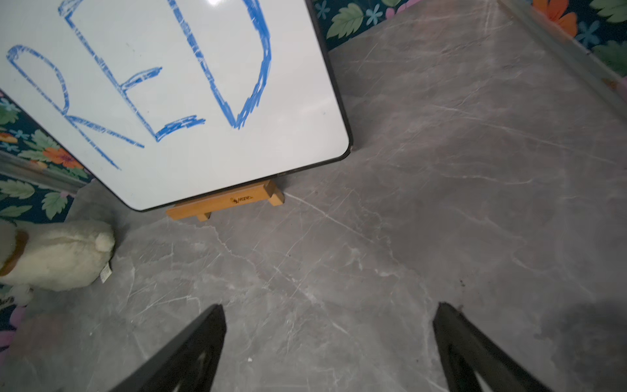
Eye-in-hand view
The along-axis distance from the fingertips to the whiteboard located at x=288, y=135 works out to 7.9 inches.
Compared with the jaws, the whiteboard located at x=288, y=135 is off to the left.
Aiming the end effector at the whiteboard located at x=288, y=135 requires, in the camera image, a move up.
